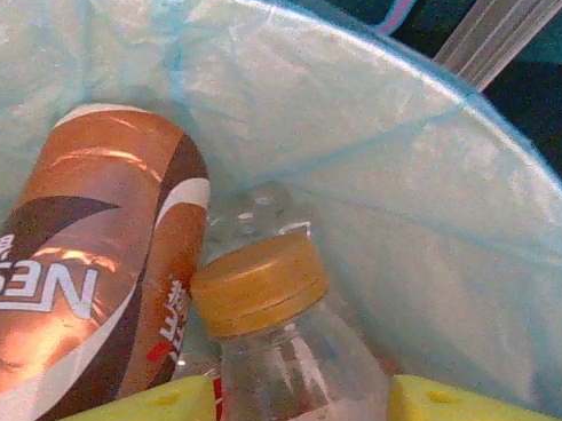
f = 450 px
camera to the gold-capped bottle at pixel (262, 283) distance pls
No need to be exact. about 12cm
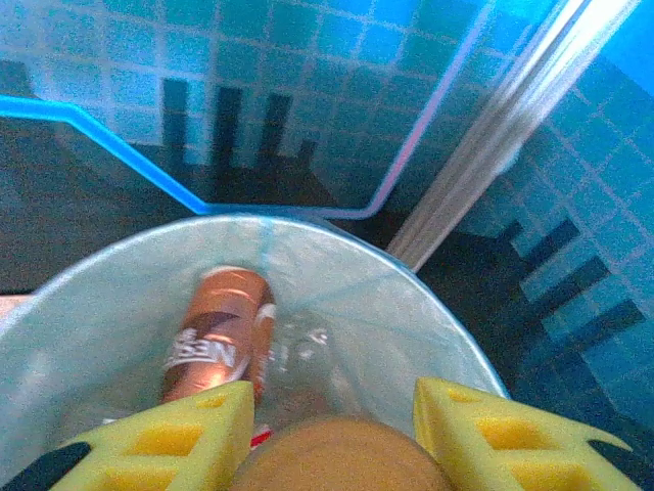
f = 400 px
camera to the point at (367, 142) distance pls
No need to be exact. about 41cm
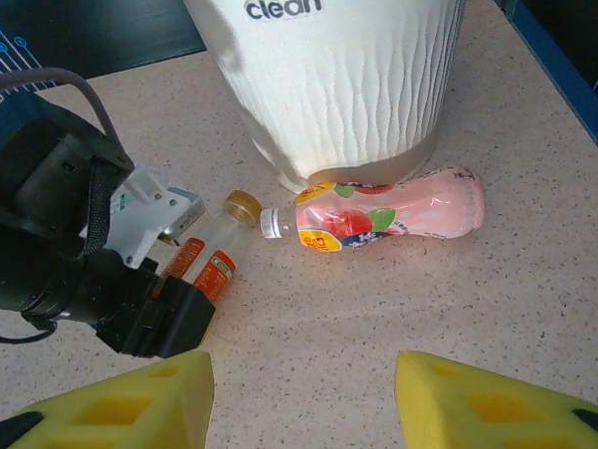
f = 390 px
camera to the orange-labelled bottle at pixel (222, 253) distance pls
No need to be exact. about 39cm
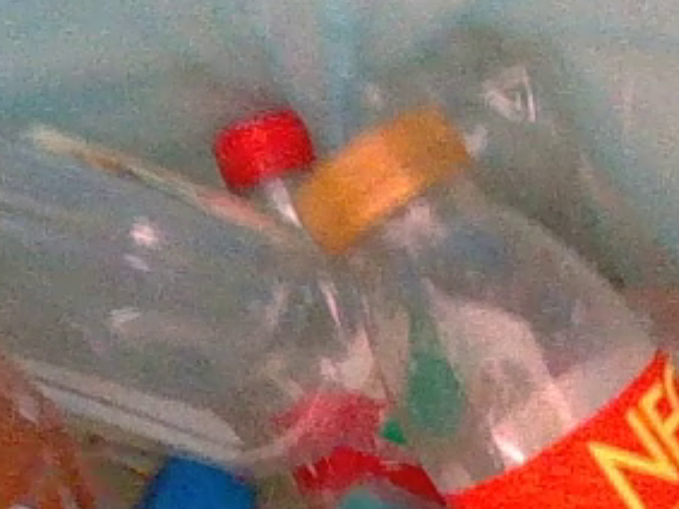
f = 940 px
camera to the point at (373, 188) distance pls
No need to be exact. about 20cm
